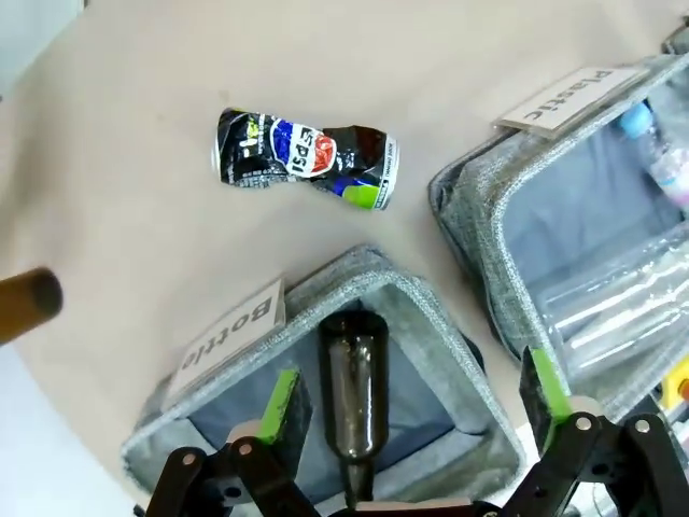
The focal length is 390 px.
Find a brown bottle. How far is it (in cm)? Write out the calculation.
Location: (355, 400)
Endpoints: (324, 408), (388, 408)
Apparent size = 388 − 324 = 64 px
Actual size ≈ 5.0 cm
Distance from the camera = focal length × actual size ÷ apparent size = 390 × 5.0 ÷ 64 = 30.5 cm
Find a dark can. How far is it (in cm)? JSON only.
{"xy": [307, 158], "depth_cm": 25.4}
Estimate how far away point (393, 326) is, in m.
0.318
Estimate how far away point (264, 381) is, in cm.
32.6
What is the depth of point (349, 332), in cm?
27.6
